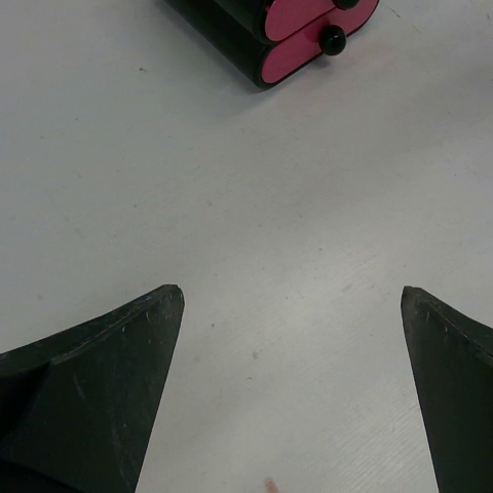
How far must the arm move sideways so the gripper is aligned with the box at (281, 37)? [m] Left: 0.018 metres.
From the tips of the fingers, how far forward along the approach axis is the box at (281, 37)? [m] ~0.312 metres.
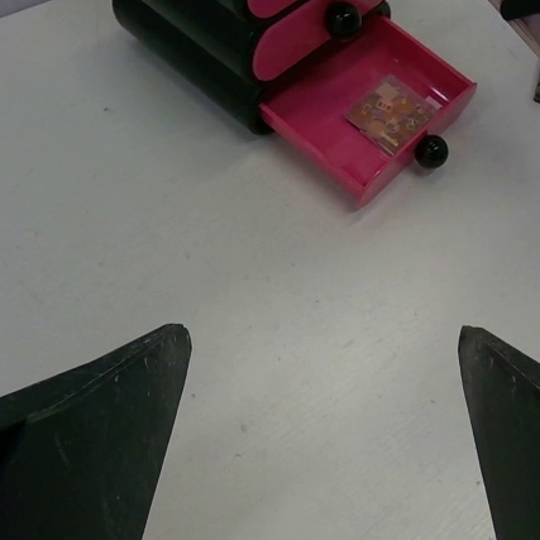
How far must the arm move sideways so the gripper is aligned with the small square palette? [m] Right: 0.052 metres.
From the tips of the fingers, how far forward along the approach axis is the small square palette? [m] ~0.354 metres.
